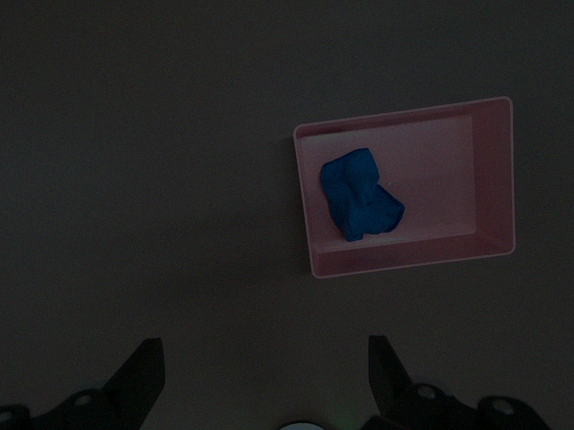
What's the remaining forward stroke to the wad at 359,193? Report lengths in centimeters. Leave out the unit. 39.9
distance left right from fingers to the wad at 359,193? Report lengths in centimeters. right: 12.6
